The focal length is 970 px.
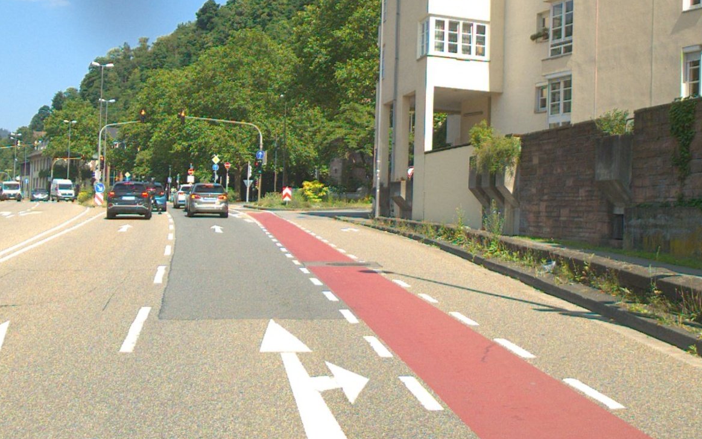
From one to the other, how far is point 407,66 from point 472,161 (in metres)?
11.8

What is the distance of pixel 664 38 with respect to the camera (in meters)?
31.4

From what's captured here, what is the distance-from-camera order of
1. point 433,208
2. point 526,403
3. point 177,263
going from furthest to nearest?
point 433,208, point 177,263, point 526,403

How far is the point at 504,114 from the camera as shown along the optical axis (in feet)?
135

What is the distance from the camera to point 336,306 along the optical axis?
1212 centimetres

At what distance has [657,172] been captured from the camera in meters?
22.1

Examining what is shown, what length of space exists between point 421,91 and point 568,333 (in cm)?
3086

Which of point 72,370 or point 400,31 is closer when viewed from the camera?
point 72,370

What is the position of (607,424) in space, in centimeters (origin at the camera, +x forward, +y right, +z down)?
(632, 162, 124)

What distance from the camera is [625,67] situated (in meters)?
33.0

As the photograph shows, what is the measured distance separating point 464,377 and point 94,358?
315 cm

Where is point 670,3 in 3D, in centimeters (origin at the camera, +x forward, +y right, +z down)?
(3120, 1013, -654)

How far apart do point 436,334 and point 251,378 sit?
9.62 feet

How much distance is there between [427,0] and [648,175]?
19.6 meters

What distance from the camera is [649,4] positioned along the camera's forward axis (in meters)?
32.1

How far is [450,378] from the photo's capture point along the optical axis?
7765 millimetres

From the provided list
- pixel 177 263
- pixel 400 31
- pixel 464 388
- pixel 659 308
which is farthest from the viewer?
pixel 400 31

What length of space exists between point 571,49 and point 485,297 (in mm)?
23823

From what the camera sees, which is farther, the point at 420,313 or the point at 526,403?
the point at 420,313

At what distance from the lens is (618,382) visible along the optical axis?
7.74 meters

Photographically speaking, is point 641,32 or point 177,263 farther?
point 641,32

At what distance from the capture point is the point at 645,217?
21209mm

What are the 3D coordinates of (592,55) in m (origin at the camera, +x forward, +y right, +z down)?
(34.57, 8.49, -5.51)
